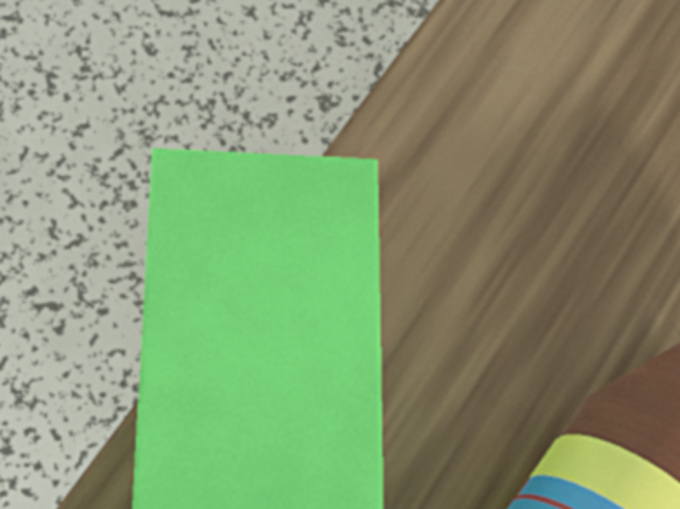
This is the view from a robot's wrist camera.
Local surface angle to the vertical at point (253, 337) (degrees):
90
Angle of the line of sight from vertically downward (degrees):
23
